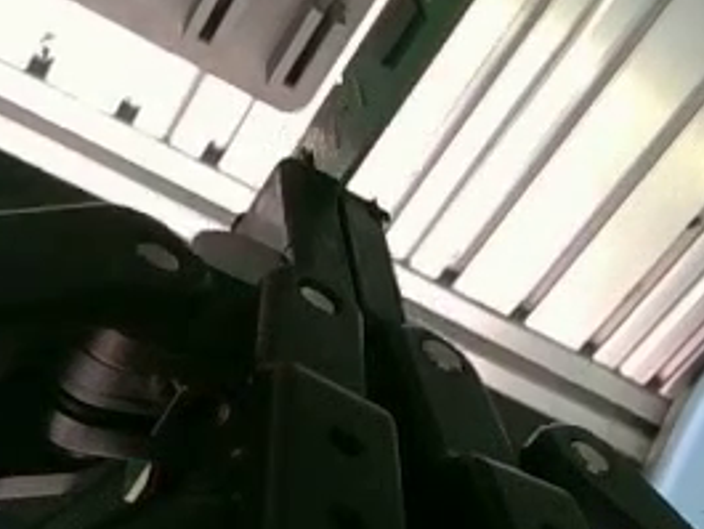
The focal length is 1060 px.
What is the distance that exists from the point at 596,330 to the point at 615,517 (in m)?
0.391

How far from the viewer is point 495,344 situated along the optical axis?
501 millimetres

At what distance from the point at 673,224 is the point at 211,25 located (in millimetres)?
219

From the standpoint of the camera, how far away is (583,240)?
47.5 centimetres

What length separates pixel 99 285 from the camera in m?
0.105

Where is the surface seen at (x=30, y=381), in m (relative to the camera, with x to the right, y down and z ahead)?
(-0.034, 0.012, 0.107)

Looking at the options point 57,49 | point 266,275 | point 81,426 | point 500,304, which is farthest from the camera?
point 500,304

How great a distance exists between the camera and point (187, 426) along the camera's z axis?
4.56 inches

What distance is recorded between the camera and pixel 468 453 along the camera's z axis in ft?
0.376

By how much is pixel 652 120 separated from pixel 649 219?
0.046 meters

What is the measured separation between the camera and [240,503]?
0.087m

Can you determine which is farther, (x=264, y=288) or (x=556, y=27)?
(x=556, y=27)

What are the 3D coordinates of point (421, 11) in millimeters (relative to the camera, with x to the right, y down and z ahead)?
(11, -40, 171)

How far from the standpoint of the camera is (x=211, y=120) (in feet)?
1.429

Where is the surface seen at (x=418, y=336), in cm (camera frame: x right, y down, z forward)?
(0.8, 0.9, 13.6)

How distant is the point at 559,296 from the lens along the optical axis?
1.602 ft

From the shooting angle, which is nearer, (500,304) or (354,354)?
(354,354)

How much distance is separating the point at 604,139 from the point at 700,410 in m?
0.133

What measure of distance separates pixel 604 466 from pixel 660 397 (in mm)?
410

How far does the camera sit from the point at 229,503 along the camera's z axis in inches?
3.49

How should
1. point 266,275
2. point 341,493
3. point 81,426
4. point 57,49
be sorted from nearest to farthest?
point 341,493 < point 81,426 < point 266,275 < point 57,49

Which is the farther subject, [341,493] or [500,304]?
[500,304]
